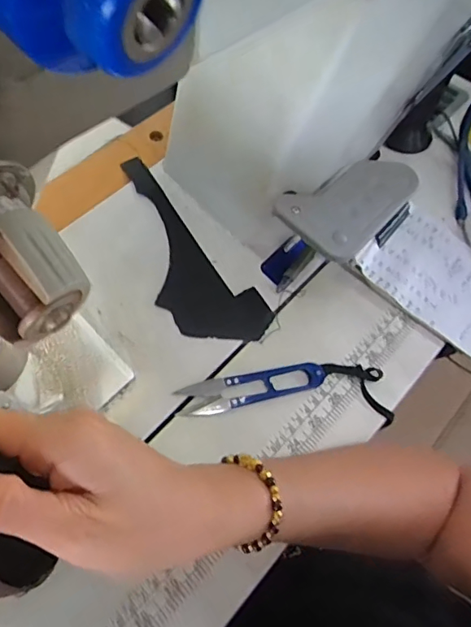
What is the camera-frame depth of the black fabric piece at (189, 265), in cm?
44.5
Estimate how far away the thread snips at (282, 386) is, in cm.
39.7
